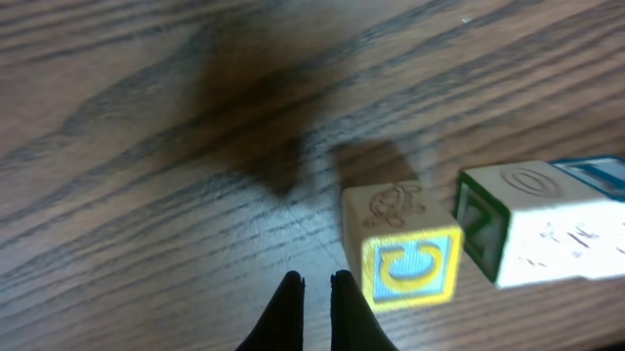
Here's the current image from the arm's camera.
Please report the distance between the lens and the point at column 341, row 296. approx. 3.0 in
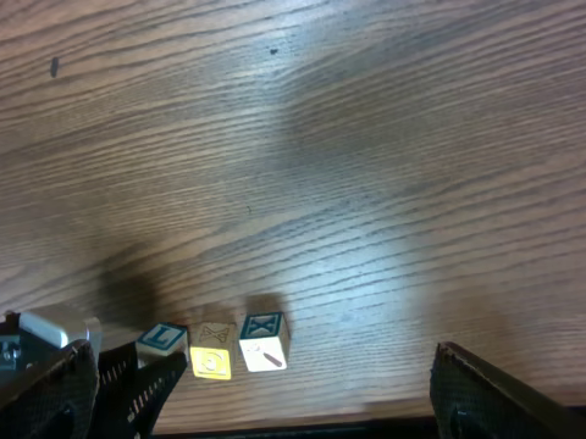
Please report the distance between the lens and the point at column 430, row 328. approx. 11.8 in
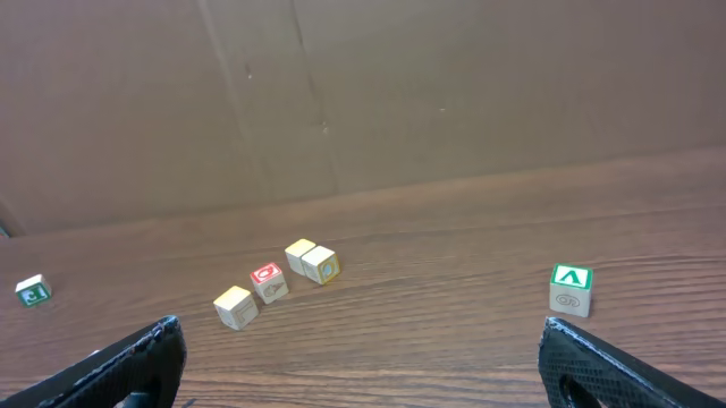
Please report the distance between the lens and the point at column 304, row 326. approx. 14.7 in
